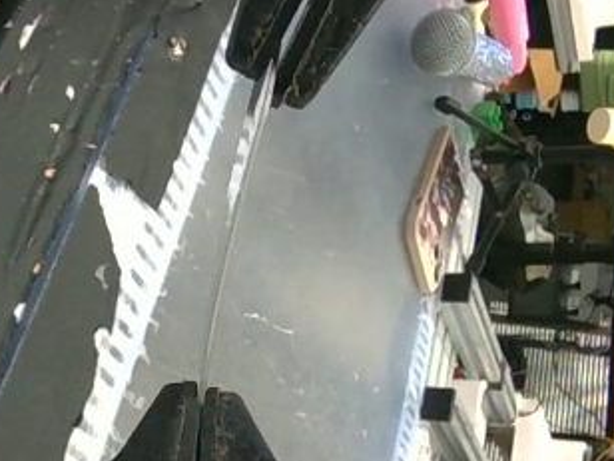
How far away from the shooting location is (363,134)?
60.8 centimetres

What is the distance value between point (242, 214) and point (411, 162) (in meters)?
0.30

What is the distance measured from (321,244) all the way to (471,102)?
39.1 cm

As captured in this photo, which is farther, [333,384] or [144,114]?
[333,384]

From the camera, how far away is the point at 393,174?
666 mm

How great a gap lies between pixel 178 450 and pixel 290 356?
15.38 inches

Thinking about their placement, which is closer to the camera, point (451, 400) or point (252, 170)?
point (252, 170)

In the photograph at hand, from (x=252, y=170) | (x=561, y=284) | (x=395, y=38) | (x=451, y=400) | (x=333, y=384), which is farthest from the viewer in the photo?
(x=561, y=284)

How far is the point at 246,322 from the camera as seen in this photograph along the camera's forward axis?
0.44 meters

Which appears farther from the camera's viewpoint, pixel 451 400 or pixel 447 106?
pixel 447 106

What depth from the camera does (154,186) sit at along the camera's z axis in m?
0.37

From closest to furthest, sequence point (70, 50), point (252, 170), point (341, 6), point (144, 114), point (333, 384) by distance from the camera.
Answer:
point (341, 6), point (70, 50), point (144, 114), point (252, 170), point (333, 384)

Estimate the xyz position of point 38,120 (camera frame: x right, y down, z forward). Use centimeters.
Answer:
(-9.7, -4.0, 30.6)

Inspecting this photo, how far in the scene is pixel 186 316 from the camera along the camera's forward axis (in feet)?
1.28

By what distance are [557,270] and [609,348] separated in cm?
47.2

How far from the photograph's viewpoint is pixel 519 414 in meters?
0.95

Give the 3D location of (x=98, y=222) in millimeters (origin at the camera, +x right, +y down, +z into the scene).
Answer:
(-81, -3, 329)

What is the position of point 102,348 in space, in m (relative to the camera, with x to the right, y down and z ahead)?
(-0.081, 0.046, 0.331)

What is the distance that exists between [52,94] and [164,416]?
222 millimetres

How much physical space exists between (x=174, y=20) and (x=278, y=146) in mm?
116

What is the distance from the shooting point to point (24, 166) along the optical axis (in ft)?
0.98

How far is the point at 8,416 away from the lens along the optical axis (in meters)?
0.28

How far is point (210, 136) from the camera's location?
0.41 metres
